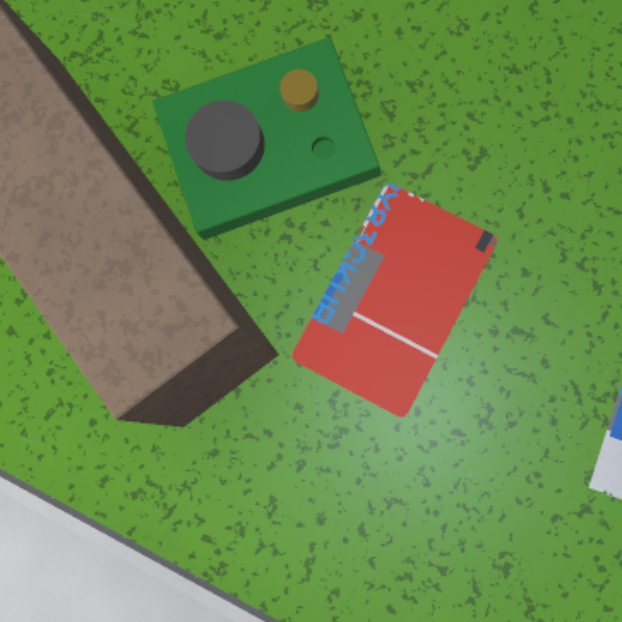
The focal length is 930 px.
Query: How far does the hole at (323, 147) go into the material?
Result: 0.005 metres
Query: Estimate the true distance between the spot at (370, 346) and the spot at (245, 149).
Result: 0.095 metres
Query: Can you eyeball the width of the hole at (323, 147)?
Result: 0.010 metres
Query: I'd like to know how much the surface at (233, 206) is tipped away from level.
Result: 1°
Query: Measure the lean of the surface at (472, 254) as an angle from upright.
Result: 90°
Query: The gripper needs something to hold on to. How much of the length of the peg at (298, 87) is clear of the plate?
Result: 0.008 metres
